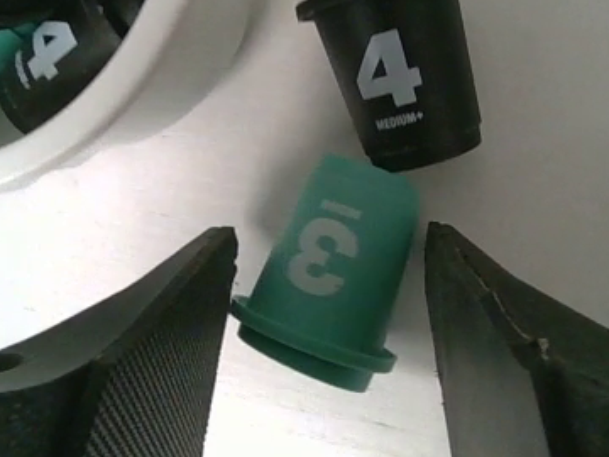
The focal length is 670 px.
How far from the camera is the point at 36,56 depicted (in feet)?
0.45

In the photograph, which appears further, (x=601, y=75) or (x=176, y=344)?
(x=601, y=75)

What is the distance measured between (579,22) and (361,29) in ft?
0.17

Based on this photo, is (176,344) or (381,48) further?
(381,48)

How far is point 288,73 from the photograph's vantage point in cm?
15.5

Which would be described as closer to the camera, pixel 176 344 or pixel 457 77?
pixel 176 344

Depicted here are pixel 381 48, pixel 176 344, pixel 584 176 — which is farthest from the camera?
pixel 584 176

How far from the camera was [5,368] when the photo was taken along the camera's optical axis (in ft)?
0.25

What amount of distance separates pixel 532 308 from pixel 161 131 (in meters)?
0.10

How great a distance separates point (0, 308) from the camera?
179mm

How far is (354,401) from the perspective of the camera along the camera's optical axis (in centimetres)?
16.0

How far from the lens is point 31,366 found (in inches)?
3.05

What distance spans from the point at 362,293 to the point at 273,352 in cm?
2.1

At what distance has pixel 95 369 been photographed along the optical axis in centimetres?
7.5

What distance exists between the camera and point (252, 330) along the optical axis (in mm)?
131

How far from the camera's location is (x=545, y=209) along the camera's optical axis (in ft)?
0.48

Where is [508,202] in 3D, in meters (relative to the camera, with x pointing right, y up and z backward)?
(0.046, 0.006, -0.147)

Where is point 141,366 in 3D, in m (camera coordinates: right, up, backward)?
(-0.020, -0.017, -0.083)

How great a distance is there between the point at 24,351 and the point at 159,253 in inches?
3.29

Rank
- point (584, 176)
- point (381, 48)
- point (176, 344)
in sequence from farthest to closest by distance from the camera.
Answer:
point (584, 176), point (381, 48), point (176, 344)

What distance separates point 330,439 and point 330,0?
101mm

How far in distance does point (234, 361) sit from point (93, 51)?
8.0 centimetres

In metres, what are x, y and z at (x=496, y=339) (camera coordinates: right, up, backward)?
(0.025, -0.014, -0.087)
